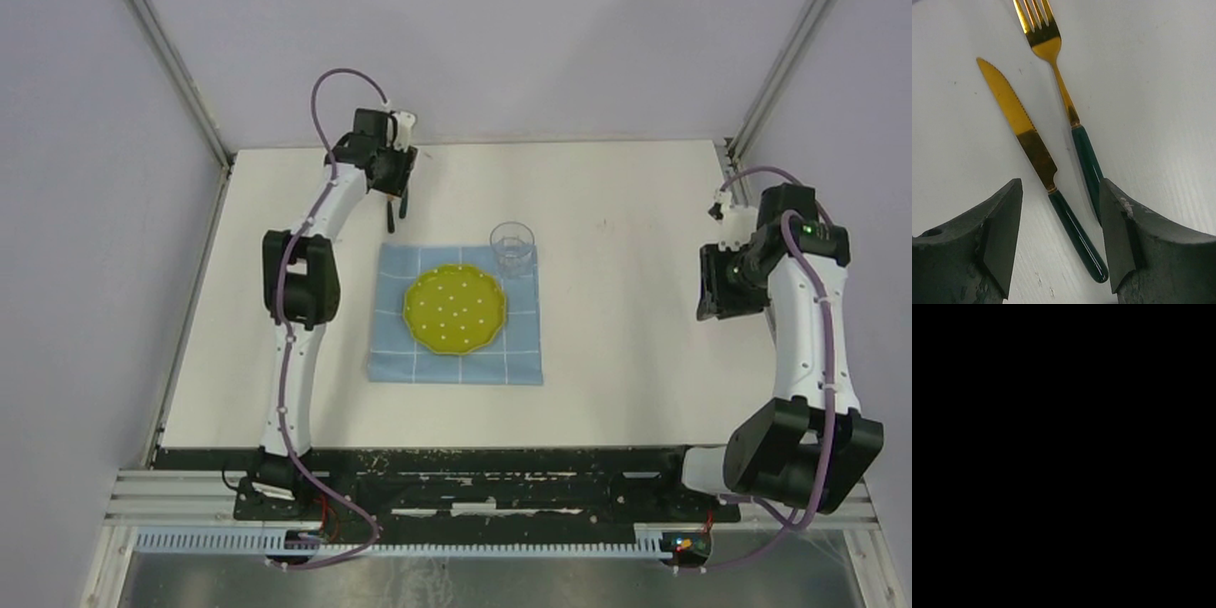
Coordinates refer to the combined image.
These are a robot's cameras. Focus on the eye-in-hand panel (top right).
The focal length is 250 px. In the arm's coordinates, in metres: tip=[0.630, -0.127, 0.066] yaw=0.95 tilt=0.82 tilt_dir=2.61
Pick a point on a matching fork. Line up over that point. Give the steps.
Matching fork: pixel (1058, 76)
Spot straight below the gripper: (1065, 173)
Error right in the picture ≈ -0.004 m
Error up in the picture ≈ 0.071 m
Picture right, in the arm's axes = (cos(yaw), sin(yaw)) = (cos(0.95), sin(0.95)) = (0.582, 0.813)
Picture up, in the arm's axes = (-sin(yaw), cos(yaw)) = (-0.813, 0.582)
Move = error right × picture right + error up × picture up = -0.004 × (0.582, 0.813) + 0.071 × (-0.813, 0.582) = (-0.060, 0.038) m
Target = tip + move = (0.630, -0.127) + (-0.060, 0.038) = (0.570, -0.089) m
Length of the move = √((-0.060)² + 0.038²) = 0.071 m
Already lined up (within 0.02 m)? 0.071 ≥ 0.02, so no
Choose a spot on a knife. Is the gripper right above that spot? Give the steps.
Knife: pixel (1026, 132)
Spot straight below the gripper: (1065, 173)
Error right in the picture ≈ -0.028 m
Error up in the picture ≈ 0.030 m
Picture right, in the arm's axes = (cos(yaw), sin(yaw)) = (cos(0.95), sin(0.95)) = (0.582, 0.813)
Picture up, in the arm's axes = (-sin(yaw), cos(yaw)) = (-0.813, 0.582)
Move = error right × picture right + error up × picture up = -0.028 × (0.582, 0.813) + 0.030 × (-0.813, 0.582) = (-0.041, -0.005) m
Target = tip + move = (0.630, -0.127) + (-0.041, -0.005) = (0.589, -0.132) m
Length of the move = √((-0.041)² + (-0.005)²) = 0.041 m
Lined up (within 0.02 m)? 0.041 ≥ 0.02, so no
